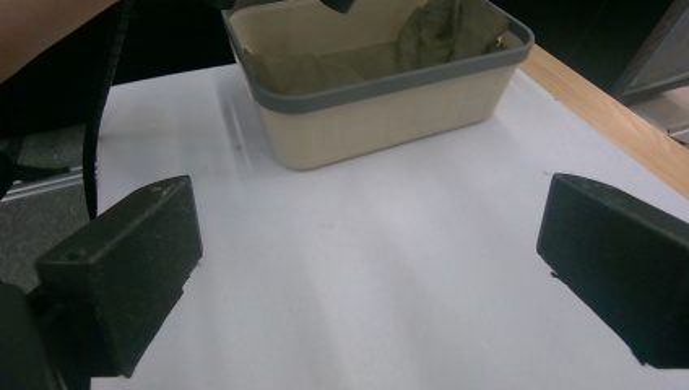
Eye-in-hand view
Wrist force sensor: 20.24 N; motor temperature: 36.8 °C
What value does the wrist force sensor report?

20.24 N

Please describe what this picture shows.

Two dark gripper fingers are spread apart above a white tabletop, with a beige, grey-rimmed bin containing dark greenish fabric-like material beyond them.

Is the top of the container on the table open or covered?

Open

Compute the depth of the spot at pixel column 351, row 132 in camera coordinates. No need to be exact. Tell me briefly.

Roughly 312 mm from the viewpoint.

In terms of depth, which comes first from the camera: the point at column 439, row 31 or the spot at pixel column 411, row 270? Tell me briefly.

Going with the spot at pixel column 411, row 270.

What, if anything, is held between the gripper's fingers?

Nothing

